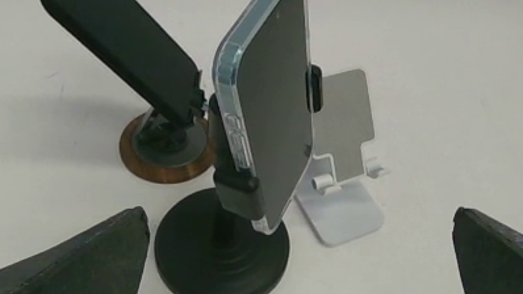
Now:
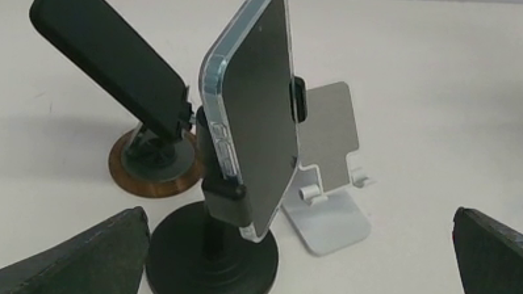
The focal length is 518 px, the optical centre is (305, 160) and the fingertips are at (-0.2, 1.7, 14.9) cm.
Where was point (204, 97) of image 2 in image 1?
[217, 87]
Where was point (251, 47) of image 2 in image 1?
[268, 35]
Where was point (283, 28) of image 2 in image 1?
[301, 15]
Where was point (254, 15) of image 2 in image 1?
[271, 1]
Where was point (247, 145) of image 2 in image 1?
[261, 136]
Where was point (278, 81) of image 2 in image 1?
[295, 71]
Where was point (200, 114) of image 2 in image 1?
[213, 102]
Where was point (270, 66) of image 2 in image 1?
[286, 54]
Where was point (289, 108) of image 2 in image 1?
[305, 97]
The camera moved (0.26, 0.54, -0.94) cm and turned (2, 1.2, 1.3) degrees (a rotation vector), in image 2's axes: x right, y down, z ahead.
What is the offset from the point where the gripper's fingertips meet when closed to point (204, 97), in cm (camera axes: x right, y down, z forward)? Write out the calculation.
Match in image 1: (217, 87)
Lens distortion: small
With the camera's turn undone = (217, 87) rotated by (-2, -1.2, -1.3) degrees = (205, 107)
Disparity in y = 107 - 97 = 10 px
Pixels from centre = 107 - 160 = -53 px
Depth = (focal length * move down - pixels from centre * move ahead) / disparity = (518 * 0.54 - (-53) * (-0.94)) / 10 = (279.72 - 49.82) / 10 = 229.9 / 10 = 23.0 cm
Right of the camera = (x - centre x) * depth / focal length = (204 - 305) * 23.0 / 518 = -4.5 cm
Down from the camera = (y - centre y) * depth / focal length = (97 - 160) * 23.0 / 518 = -2.8 cm
From the fingertips = (right, down, depth) - fingertips = (-4.5, -2.8, 23.0) - (-0.2, 1.7, 14.9) = (-4.3, -4.5, 8.1) cm
Would the fingertips close on that exact spot? no
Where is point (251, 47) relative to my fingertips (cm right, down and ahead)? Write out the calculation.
Match in image 1: (268, 35)
Lens distortion: small
With the camera's turn undone = (268, 35) rotated by (-2, -1.2, -1.3) degrees = (255, 55)
Disparity in y = 55 - 47 = 8 px, too small to triangulate
Depth by eye ≈ 23.5 cm
Right of the camera = (x - centre x) * depth / focal length = (251 - 305) * 23.5 / 518 = -2.4 cm
Down from the camera = (y - centre y) * depth / focal length = (47 - 160) * 23.5 / 518 = -5.1 cm
From the fingertips = (right, down, depth) - fingertips = (-2.4, -5.1, 23.5) - (-0.2, 1.7, 14.9) = (-2.2, -6.8, 8.6) cm
Would the fingertips close on that exact spot? no
